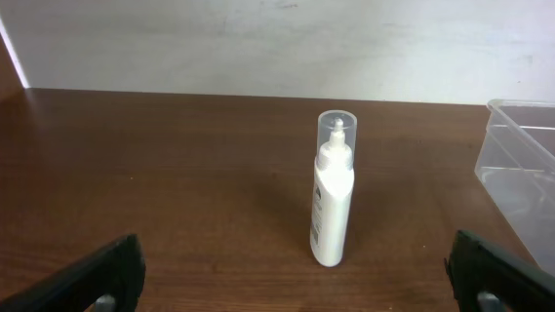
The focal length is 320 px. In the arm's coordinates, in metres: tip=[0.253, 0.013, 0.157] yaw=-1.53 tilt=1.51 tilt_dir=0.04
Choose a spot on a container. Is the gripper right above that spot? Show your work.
Container: pixel (542, 171)
Going straight down, the gripper lands: below the image
Offset right in the image ≈ 0.228 m
Offset up in the image ≈ 0.171 m
Image right, in the arm's axes = (cos(yaw), sin(yaw)) = (cos(-1.53), sin(-1.53)) = (0.041, -0.999)
Image up, in the arm's axes = (-sin(yaw), cos(yaw)) = (0.999, 0.041)
Move = offset right × image right + offset up × image up = 0.228 × (0.041, -0.999) + 0.171 × (0.999, 0.041) = (0.180, -0.221) m
Goal = tip + move = (0.253, 0.013) + (0.180, -0.221) = (0.433, -0.208) m
Length of the move = √(0.180² + (-0.221)²) = 0.285 m
Lined up (within 0.02 m)? 0.285 ≥ 0.02, so no
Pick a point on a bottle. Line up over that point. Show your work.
Bottle: pixel (334, 174)
Going straight down, the gripper lands: below the image
Offset right in the image ≈ 0.029 m
Offset up in the image ≈ 0.133 m
Image right, in the arm's axes = (cos(yaw), sin(yaw)) = (cos(-1.53), sin(-1.53)) = (0.041, -0.999)
Image up, in the arm's axes = (-sin(yaw), cos(yaw)) = (0.999, 0.041)
Move = offset right × image right + offset up × image up = 0.029 × (0.041, -0.999) + 0.133 × (0.999, 0.041) = (0.134, -0.024) m
Goal = tip + move = (0.253, 0.013) + (0.134, -0.024) = (0.387, -0.011) m
Length of the move = √(0.134² + (-0.024)²) = 0.136 m
Lined up before moving (within 0.02 m)? 0.136 ≥ 0.02, so no
